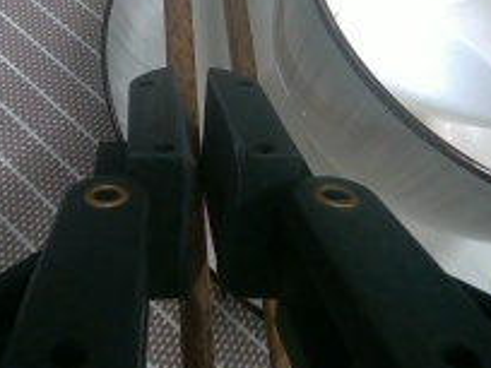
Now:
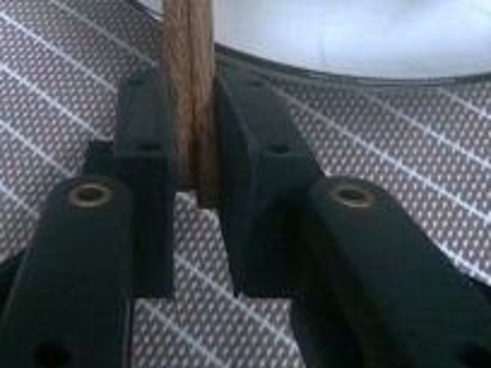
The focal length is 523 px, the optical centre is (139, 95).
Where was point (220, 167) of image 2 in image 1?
on the gripper
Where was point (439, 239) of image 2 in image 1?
out of view
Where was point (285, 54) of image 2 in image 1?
hidden
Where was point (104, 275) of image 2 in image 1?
on the gripper
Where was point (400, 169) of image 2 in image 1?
out of view
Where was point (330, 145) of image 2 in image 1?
out of view
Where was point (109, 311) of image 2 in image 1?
on the gripper
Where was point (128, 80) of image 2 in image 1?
on the gripper
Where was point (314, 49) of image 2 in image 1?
hidden
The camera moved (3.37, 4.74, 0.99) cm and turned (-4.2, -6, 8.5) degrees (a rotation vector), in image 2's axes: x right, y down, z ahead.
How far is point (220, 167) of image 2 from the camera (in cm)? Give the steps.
In image 1: it moves with the camera, so can't triangulate
Estimated depth ≈ 9.5 cm
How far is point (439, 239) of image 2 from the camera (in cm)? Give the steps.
In image 1: out of view, so can't triangulate
Estimated depth ≈ 11.8 cm
